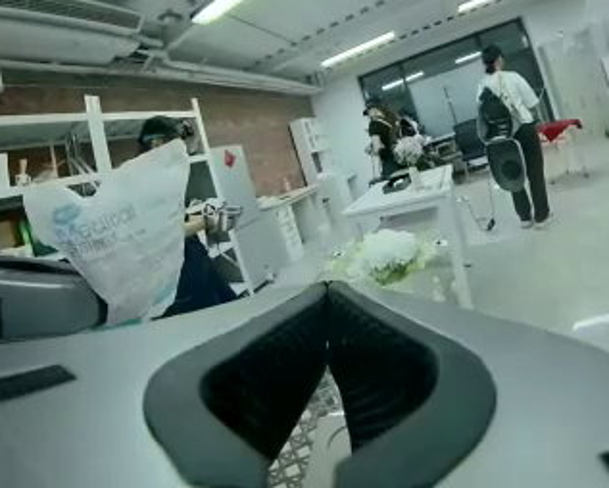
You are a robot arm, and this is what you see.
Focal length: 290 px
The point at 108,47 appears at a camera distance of 1.8 m.
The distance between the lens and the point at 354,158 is 4.4 m.
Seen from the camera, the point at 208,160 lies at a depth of 2.6 m.
